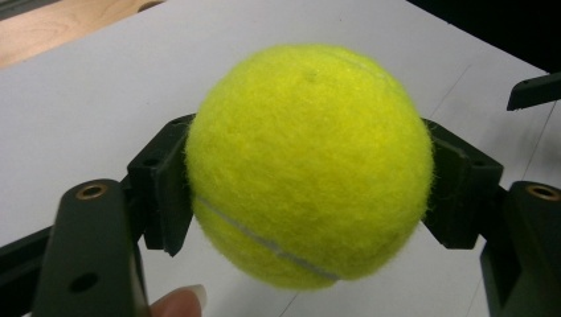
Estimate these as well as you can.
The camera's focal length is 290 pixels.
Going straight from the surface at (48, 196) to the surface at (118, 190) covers 17 centimeters.
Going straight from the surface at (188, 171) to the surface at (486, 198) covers 8 centimeters.
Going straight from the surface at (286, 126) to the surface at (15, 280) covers 7 centimeters.
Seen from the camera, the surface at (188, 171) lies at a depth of 8 centimeters.
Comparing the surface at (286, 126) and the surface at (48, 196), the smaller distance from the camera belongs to the surface at (286, 126).
